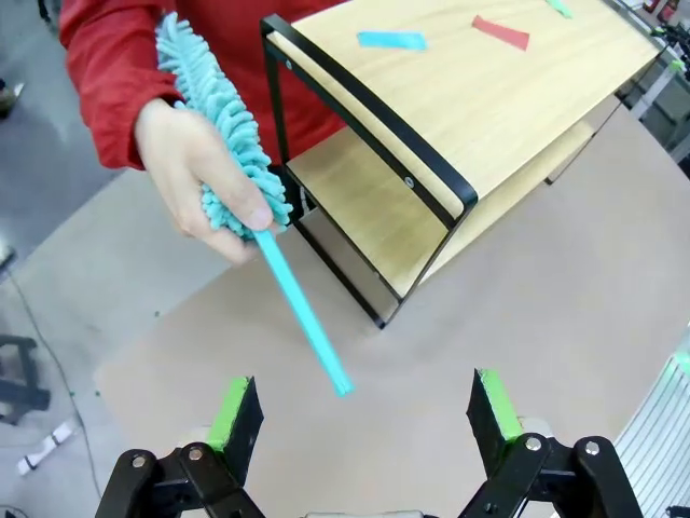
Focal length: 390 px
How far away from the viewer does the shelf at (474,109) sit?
24 centimeters
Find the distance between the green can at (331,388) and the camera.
No green can in this image
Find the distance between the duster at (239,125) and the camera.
29 centimeters
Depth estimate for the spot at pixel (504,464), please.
9 centimeters
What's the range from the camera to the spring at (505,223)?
No spring in this image
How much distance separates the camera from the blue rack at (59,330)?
Not found
